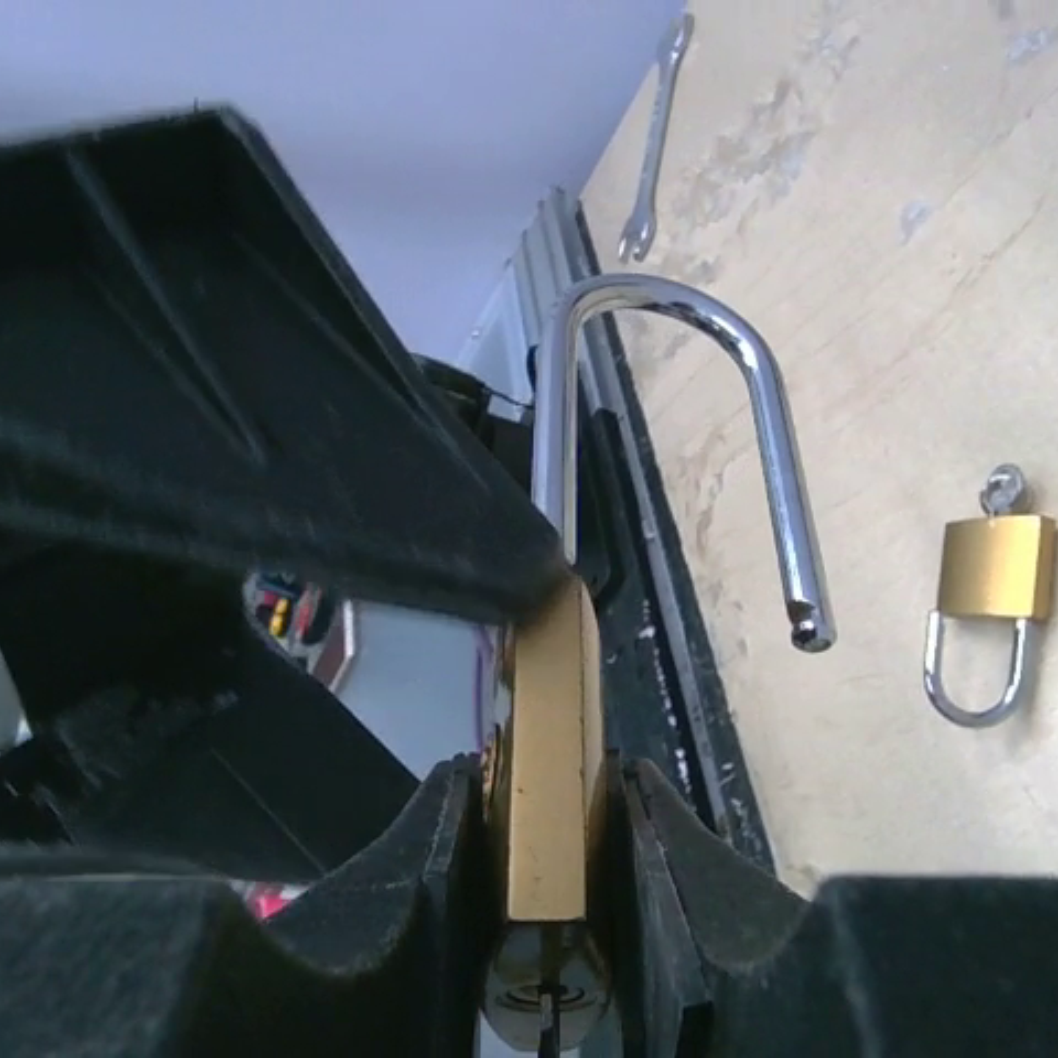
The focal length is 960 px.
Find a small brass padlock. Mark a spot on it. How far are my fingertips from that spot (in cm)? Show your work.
Where the fingertips would meet: at (548, 777), depth ≈ 14.6 cm
Small brass padlock: at (997, 549), depth ≈ 29.4 cm
Ahead = object depth - fingertip depth = 29.4 - 14.6 = 14.8 cm
Right of the fingertips ≈ 13.6 cm
Down from the fingertips ≈ -3.3 cm
Straight-line distance = sqrt(ahead^2 + right^2 + down^2) = sqrt(14.8^2 + 13.6^2 + (-3.3)^2) = 20.4 cm
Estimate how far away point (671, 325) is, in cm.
54.0
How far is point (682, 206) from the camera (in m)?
0.566
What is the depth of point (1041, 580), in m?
0.282
